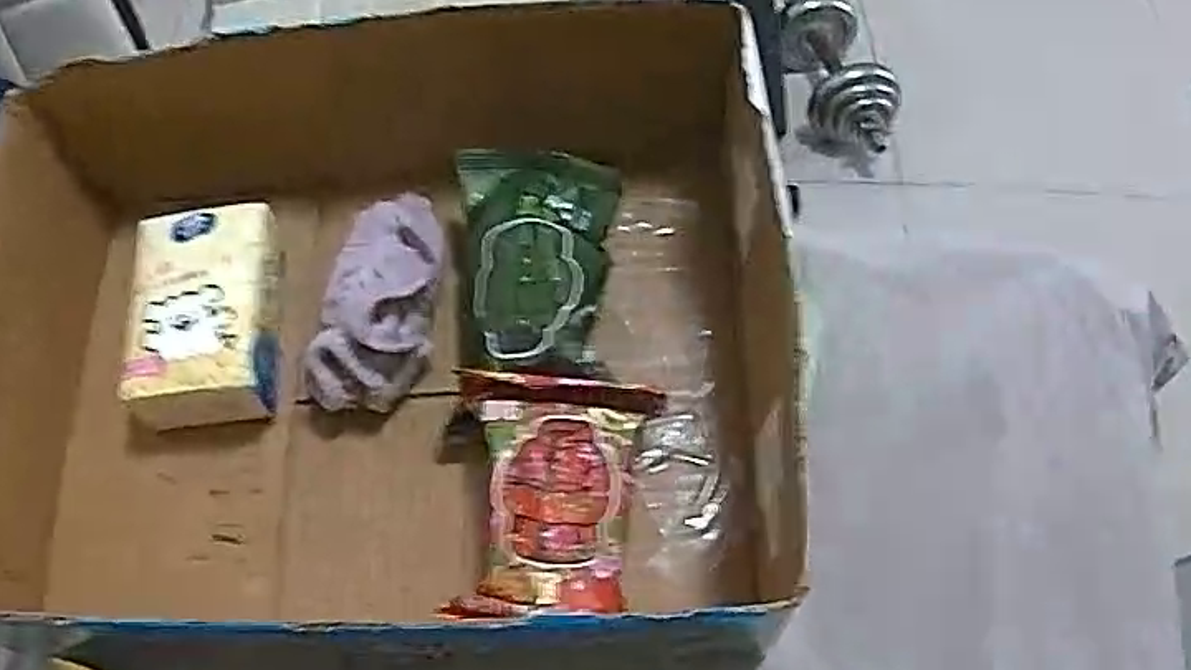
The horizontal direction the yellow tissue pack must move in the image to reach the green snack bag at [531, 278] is right.
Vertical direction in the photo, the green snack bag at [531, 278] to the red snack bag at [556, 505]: down.
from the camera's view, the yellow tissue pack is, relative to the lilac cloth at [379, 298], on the left.
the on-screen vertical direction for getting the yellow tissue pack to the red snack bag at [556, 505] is down
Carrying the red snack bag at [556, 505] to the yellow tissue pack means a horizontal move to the left in the frame.
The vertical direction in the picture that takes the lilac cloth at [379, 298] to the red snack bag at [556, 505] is down.
